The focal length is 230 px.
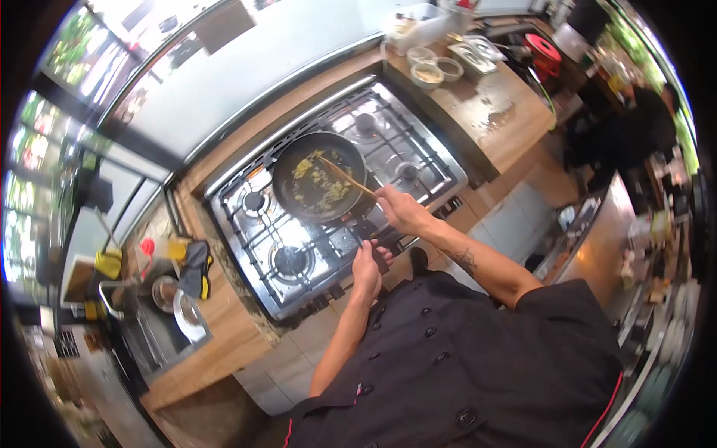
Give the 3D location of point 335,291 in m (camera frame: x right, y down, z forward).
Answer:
(-0.070, 0.215, 0.742)

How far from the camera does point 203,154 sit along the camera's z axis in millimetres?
692

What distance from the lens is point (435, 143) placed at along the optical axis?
2.321ft

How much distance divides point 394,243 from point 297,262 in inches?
12.65

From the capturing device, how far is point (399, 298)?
0.488 metres

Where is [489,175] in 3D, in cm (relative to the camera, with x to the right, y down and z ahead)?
(45.5, -17.6, 68.0)

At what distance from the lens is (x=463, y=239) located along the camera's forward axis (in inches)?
17.07

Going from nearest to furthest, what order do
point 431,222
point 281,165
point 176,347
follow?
1. point 431,222
2. point 281,165
3. point 176,347

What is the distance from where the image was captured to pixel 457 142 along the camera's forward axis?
770mm

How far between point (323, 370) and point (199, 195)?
0.742m

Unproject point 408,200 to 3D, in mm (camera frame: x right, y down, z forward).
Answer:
(117, -61, 512)

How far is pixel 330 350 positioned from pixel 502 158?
0.774 meters

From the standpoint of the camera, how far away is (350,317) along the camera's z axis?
1.534 feet

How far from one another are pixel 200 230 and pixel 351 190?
54.3 centimetres

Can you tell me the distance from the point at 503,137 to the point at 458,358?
77.9 cm

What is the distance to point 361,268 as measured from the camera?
515 millimetres

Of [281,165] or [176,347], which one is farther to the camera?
[176,347]

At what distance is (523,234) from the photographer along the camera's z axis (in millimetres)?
1399

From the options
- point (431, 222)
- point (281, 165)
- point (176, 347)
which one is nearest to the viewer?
point (431, 222)

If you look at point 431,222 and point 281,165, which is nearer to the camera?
point 431,222

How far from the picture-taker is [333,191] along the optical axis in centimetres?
67.3

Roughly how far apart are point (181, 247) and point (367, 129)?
0.800 metres
